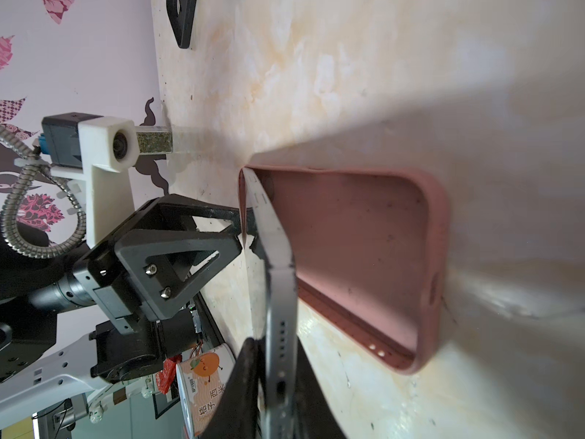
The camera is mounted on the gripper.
### What distance separates point (352, 349) from the camera? (Unit: centimeters) Number only.
13.3

### Find the distance between point (337, 318) and point (107, 90). (Unit: centimeters) Number only.
64.8

### How far is point (251, 333) from where the picture was taken? (Unit: centimeters) Number only.
25.2

### Tell me the distance from the viewpoint to point (456, 334). (Unit: centimeters) Number only.
9.1

### Judging from the image, how far is point (352, 349) from point (251, 333)? (Unit: centimeters) Number only.
14.7

